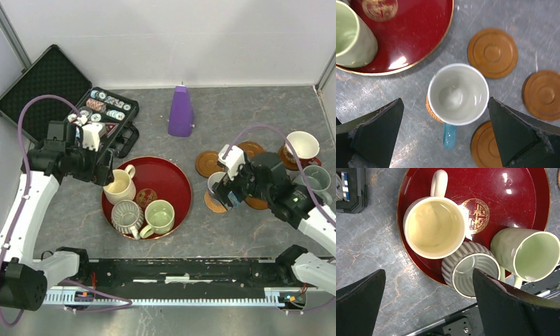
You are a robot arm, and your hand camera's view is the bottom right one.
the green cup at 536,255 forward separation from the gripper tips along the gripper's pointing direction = 9 centimeters
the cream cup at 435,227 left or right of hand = Right
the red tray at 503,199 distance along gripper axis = 20 centimeters
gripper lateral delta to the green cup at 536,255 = 20 centimeters right
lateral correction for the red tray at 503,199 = Right
